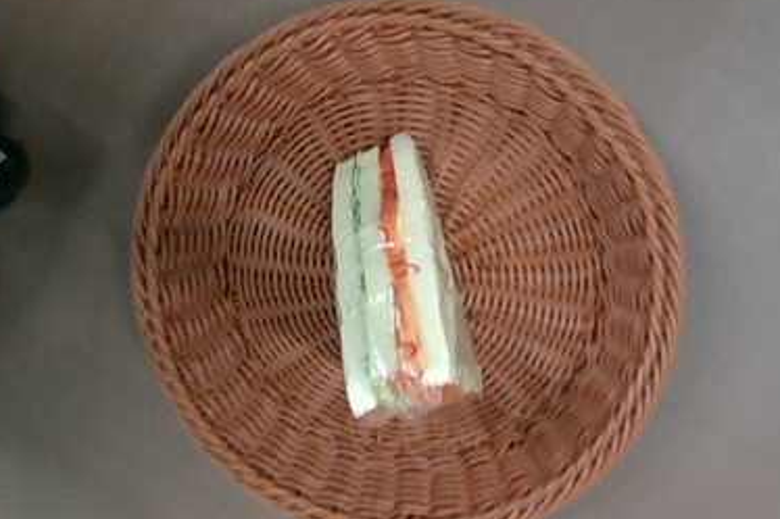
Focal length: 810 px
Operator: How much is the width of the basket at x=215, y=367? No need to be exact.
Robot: It's about 29 cm across.
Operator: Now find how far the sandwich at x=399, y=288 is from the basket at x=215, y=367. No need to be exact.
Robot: approx 15 cm
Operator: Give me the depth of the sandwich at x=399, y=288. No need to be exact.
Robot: Somewhere near 37 cm.
